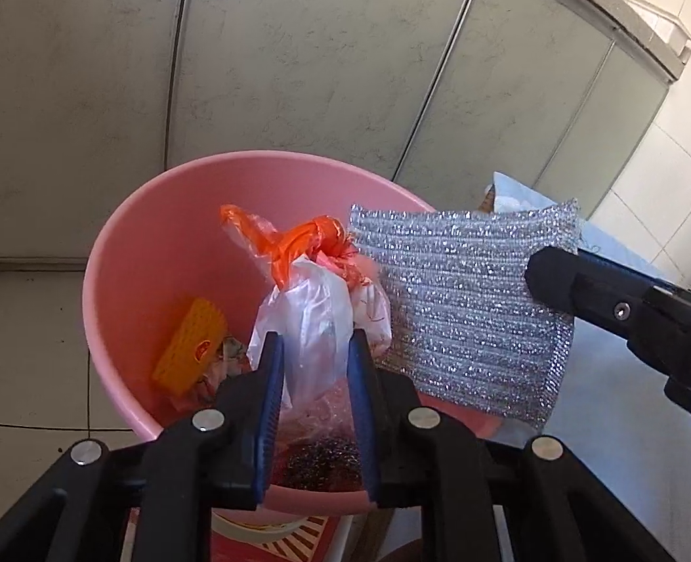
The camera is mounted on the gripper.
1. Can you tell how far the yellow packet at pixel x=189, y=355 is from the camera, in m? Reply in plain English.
The yellow packet at pixel x=189, y=355 appears at a camera distance of 0.287 metres.
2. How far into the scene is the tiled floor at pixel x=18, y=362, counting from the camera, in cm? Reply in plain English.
The distance from the camera to the tiled floor at pixel x=18, y=362 is 50.6 centimetres.
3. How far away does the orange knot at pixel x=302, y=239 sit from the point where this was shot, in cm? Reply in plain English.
In camera coordinates, the orange knot at pixel x=302, y=239 has a depth of 13.1 centimetres.
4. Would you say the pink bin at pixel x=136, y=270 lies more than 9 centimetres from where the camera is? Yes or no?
Yes
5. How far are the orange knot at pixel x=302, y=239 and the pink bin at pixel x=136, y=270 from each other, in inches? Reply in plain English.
From the orange knot at pixel x=302, y=239 to the pink bin at pixel x=136, y=270 it is 4.8 inches.
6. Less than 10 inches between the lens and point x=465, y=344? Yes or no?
Yes
